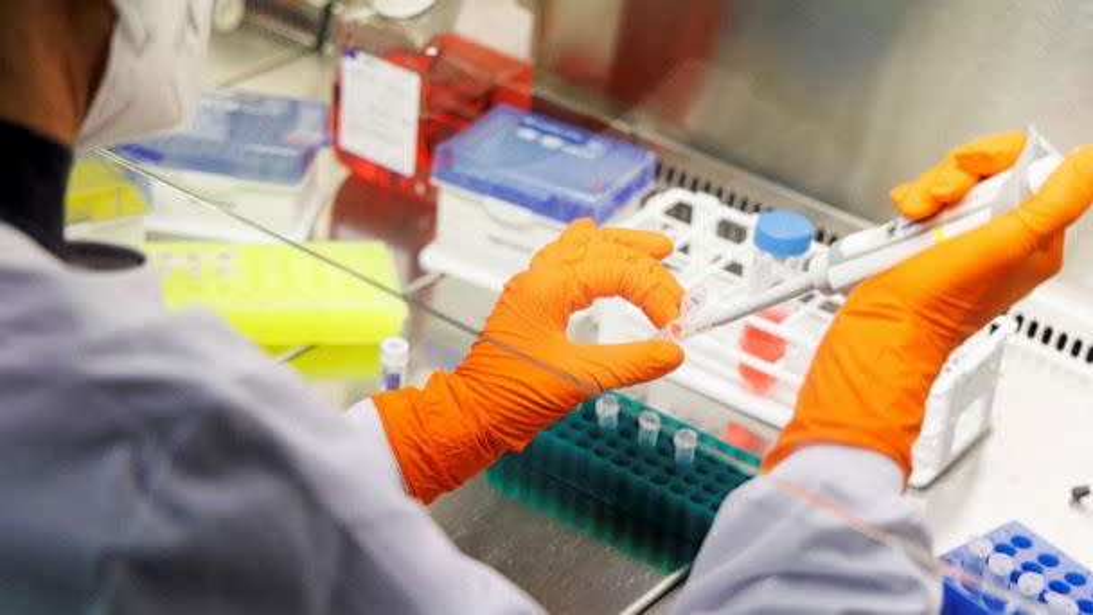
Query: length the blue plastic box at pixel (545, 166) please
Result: Approx. 14.3 centimeters
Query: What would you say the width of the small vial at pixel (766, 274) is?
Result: Approx. 2.6 centimeters
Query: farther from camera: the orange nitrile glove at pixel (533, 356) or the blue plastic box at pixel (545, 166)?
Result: The blue plastic box
